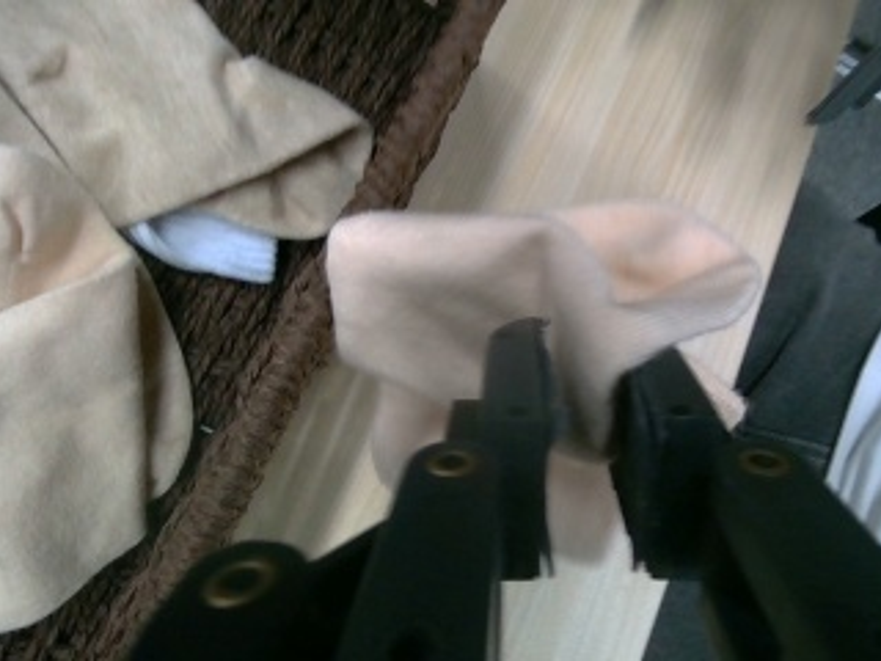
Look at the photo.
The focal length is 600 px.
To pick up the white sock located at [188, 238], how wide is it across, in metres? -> The white sock located at [188, 238]: about 0.021m.
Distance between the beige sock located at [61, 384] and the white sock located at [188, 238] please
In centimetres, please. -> roughly 6.0cm
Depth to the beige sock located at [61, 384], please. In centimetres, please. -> It's roughly 16.8cm from the lens.
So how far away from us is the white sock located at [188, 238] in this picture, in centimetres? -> It's about 20.2cm away.
